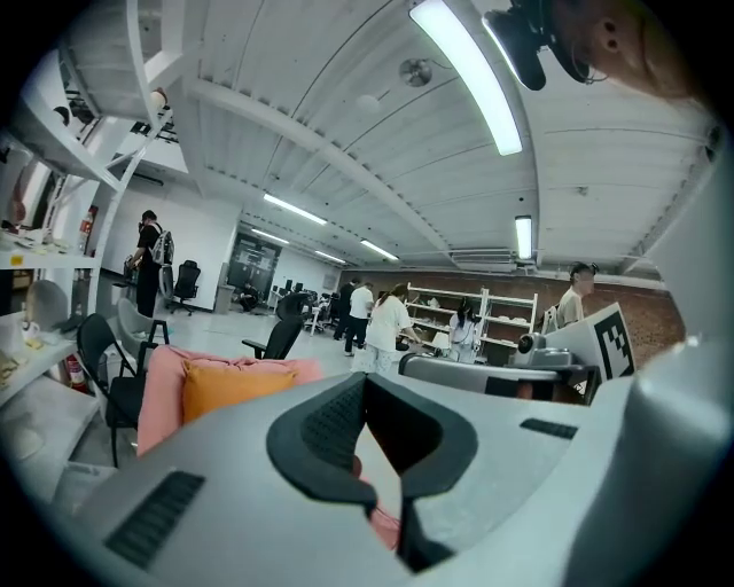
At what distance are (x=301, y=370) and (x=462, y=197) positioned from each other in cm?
276.1

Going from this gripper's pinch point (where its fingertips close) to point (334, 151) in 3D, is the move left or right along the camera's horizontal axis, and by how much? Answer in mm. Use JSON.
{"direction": "left", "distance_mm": 363}

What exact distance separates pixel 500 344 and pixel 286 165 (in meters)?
4.863

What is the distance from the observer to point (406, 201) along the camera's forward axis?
2590 millimetres

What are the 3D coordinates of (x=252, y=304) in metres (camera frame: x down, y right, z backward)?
(0.411, -3.252, -4.534)

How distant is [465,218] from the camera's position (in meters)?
2.571

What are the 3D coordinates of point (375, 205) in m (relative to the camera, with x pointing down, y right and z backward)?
(-1.527, 0.197, -2.934)

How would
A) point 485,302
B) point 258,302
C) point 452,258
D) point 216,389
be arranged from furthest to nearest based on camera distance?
point 258,302 > point 452,258 > point 485,302 > point 216,389

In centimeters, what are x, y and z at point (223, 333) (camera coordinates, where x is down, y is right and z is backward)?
(81.6, -269.3, -271.3)

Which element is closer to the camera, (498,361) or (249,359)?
(249,359)

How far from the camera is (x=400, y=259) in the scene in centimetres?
505.8

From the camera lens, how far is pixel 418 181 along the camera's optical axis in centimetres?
207.3

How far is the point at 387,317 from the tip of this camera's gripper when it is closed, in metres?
1.892

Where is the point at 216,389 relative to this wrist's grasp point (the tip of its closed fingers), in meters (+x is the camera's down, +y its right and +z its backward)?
(0.273, -0.496, -0.309)

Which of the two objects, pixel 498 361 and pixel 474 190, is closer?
pixel 474 190

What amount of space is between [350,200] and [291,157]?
1.231m

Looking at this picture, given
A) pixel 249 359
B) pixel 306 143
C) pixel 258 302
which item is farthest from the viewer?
pixel 258 302

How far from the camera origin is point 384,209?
2974 millimetres

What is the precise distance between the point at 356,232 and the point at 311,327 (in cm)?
294.6

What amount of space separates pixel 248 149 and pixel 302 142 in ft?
3.747

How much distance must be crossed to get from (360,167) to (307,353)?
10.563 feet

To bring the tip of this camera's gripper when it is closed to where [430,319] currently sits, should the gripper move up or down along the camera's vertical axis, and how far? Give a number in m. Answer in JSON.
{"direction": "down", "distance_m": 0.706}

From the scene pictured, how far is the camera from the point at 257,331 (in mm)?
3355

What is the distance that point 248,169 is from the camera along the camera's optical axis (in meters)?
2.267

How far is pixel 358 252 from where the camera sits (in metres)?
5.657

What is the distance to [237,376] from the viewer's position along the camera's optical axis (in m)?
0.490

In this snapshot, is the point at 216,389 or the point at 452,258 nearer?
the point at 216,389
